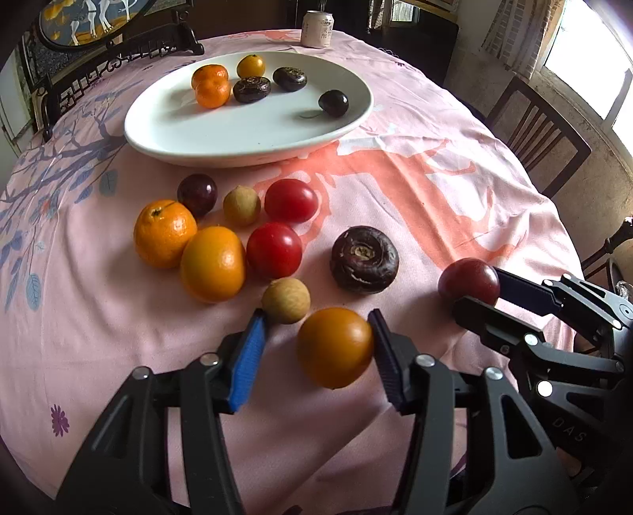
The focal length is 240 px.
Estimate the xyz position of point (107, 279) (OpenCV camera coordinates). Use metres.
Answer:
(-0.140, 0.019, 0.118)

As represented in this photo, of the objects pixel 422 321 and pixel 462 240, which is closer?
pixel 422 321

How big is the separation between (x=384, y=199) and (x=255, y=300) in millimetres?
118

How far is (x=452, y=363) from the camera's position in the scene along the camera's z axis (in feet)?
0.378

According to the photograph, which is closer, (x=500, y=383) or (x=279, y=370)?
(x=500, y=383)

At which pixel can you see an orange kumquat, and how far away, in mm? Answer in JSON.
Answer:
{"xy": [334, 346], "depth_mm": 92}

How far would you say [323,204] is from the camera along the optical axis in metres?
0.168

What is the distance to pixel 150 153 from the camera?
0.133 meters

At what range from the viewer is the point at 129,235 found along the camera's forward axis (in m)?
0.135

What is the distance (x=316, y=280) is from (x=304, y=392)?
63mm

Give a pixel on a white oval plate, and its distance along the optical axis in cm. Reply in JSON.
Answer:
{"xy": [221, 134], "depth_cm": 18.7}

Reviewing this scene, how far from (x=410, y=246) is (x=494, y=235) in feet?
0.316

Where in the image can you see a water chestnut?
(364,260)

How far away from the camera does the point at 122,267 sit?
0.124 metres

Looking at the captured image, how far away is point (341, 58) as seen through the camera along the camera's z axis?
12.86 inches

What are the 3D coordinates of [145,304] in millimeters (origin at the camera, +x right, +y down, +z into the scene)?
(-102, 32, 116)

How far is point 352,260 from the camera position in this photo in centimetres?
12.7

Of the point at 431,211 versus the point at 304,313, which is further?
the point at 431,211

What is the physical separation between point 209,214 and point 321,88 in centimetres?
20.8

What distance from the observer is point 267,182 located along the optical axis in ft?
0.557
